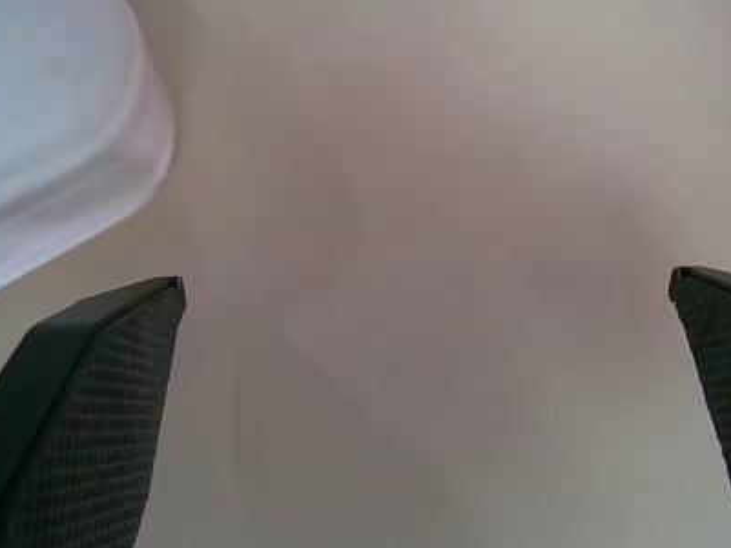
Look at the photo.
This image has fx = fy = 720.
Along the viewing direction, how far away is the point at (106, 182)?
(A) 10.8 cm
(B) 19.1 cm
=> (A) 10.8 cm
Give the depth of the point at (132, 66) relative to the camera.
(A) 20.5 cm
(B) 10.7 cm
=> (B) 10.7 cm
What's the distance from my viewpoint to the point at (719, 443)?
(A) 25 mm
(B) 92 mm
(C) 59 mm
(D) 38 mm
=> (B) 92 mm
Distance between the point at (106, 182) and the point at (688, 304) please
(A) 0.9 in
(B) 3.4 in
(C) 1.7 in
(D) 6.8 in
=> (B) 3.4 in
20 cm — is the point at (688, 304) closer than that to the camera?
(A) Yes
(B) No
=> (A) Yes
